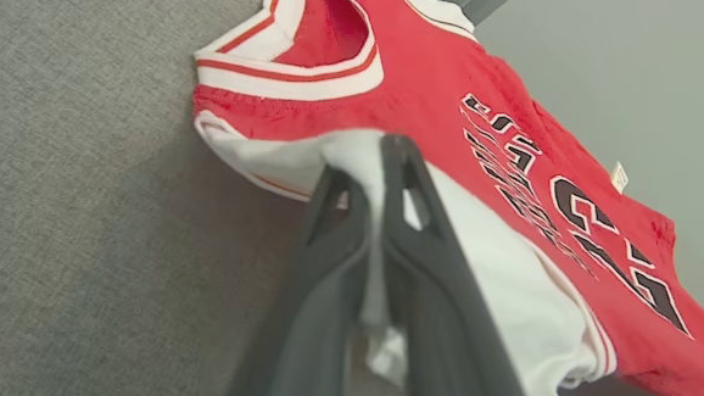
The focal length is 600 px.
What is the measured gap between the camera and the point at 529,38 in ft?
2.576

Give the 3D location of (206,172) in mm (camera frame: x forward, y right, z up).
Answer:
(222, -54, 10)

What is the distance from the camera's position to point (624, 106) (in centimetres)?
85.4

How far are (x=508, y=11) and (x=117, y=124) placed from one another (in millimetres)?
662

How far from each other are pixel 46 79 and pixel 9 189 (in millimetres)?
42

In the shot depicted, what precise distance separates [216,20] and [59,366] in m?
0.156

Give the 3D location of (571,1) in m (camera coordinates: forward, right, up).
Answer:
(0.739, 0.284, 0.252)

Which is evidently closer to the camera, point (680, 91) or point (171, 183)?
point (171, 183)

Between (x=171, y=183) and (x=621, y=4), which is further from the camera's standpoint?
(x=621, y=4)

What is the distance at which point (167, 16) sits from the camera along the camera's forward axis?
0.242 m

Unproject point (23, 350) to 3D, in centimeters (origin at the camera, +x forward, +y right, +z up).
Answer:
(16.4, -8.8, -4.0)

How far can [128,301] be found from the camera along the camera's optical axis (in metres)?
0.186

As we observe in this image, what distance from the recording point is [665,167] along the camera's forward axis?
93.4 cm

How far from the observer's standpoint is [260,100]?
239 millimetres

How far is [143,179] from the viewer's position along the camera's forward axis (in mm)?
204

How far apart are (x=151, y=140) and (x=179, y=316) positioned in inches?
2.46

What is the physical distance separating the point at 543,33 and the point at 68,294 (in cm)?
73.4

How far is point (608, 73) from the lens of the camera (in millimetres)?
814

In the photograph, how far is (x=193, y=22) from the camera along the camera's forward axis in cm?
25.0

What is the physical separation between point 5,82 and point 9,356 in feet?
0.277
